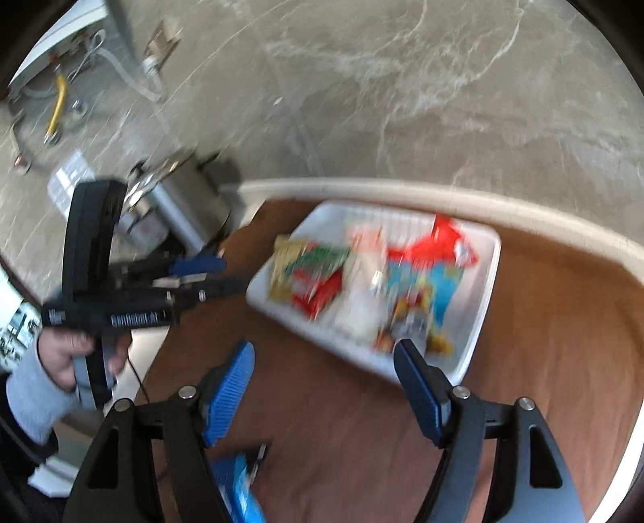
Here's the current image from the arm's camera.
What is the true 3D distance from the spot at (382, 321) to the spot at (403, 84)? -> 255 mm
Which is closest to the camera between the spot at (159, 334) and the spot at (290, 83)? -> the spot at (290, 83)
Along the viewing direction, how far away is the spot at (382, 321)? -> 221 mm
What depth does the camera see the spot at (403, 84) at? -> 196 mm
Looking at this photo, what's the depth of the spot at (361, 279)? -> 244 mm
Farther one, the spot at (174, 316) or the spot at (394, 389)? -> the spot at (394, 389)
